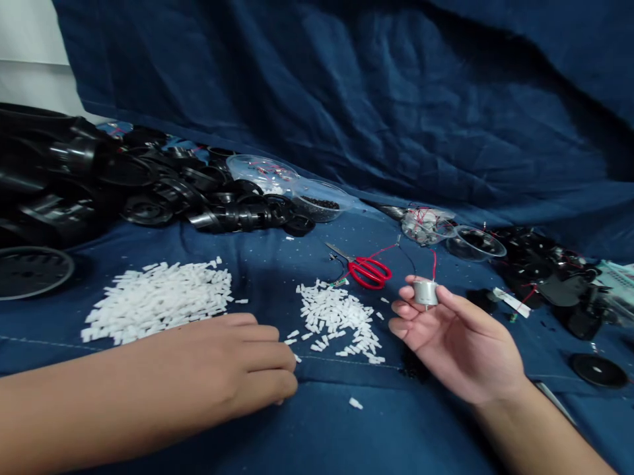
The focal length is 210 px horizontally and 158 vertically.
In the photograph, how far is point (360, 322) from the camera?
0.274 metres

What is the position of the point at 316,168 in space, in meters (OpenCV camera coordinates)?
(0.000, -0.206, 0.463)

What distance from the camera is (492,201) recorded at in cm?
53.7

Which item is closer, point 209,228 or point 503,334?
point 503,334

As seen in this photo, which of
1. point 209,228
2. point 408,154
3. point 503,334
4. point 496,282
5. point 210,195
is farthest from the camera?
point 496,282

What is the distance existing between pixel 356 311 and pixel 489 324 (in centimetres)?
15.0

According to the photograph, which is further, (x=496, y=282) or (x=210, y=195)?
(x=496, y=282)

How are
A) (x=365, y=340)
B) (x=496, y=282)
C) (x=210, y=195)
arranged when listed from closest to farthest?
(x=365, y=340) → (x=210, y=195) → (x=496, y=282)

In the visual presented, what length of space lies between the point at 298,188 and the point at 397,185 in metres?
0.244

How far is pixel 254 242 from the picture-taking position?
0.333 meters

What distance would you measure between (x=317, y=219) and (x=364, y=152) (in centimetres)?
20.5

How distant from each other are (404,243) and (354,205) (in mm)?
185

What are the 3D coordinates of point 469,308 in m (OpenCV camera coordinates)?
(0.149, 0.093, 0.191)

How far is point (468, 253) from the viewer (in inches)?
19.93

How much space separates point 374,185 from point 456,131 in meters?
0.203

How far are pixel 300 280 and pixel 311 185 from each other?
14.37 inches

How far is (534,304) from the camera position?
44.4 cm

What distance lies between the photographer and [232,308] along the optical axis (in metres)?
0.243

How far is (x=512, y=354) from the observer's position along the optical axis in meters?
0.172

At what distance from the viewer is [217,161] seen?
0.402 meters

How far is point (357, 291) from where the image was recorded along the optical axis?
32.1cm

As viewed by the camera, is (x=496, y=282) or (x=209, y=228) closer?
(x=209, y=228)

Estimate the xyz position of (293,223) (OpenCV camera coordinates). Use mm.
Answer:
(-42, -33, 377)
